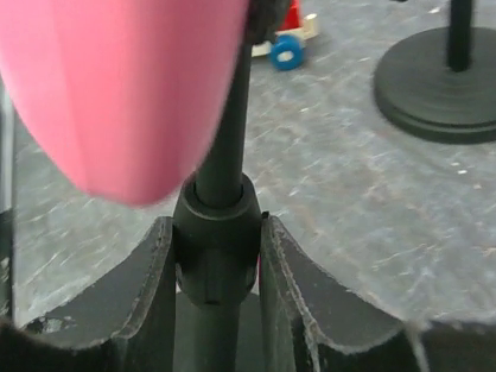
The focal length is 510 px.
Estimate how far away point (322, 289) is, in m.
0.091
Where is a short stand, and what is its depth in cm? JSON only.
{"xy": [459, 76], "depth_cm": 34.5}
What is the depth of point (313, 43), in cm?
44.1
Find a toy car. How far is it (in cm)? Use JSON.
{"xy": [299, 29], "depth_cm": 41.3}
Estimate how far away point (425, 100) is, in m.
0.339
